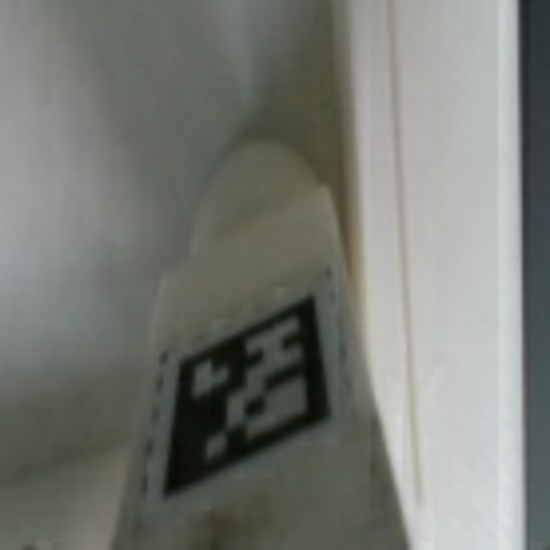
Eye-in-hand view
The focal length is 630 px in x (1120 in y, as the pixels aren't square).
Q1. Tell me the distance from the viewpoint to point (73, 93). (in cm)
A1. Approximately 13.3 cm

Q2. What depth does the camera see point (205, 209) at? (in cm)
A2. Approximately 13.5 cm

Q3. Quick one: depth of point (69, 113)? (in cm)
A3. Approximately 13.3 cm

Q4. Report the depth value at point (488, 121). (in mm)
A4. Approximately 112 mm

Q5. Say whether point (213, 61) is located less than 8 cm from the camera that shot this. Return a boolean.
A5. False

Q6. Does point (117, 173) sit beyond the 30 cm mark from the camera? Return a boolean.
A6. False

